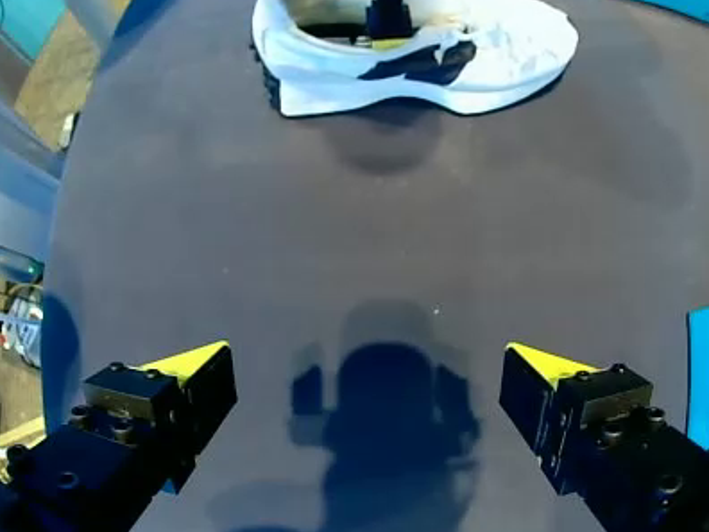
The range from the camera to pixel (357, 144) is 301 millimetres.
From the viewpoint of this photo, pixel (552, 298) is 264 millimetres away.
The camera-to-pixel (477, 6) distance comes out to 223 millimetres.
